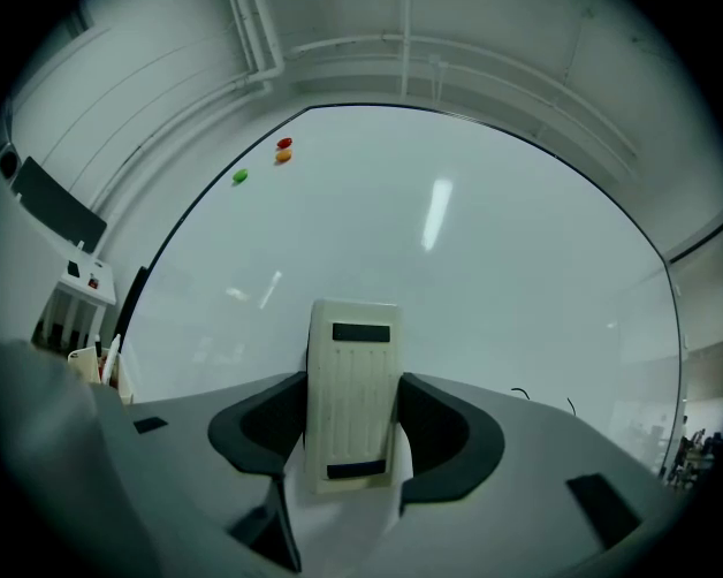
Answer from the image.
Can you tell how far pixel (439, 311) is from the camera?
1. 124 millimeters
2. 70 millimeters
1.

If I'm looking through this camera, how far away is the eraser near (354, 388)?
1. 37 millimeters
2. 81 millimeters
2.

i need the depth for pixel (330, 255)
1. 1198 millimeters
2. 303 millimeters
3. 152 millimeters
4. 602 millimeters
3.

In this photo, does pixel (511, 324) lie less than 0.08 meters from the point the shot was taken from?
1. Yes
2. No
2.

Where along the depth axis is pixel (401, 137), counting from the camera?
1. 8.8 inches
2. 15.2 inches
1.

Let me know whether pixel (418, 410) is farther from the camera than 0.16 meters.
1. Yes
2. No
2.

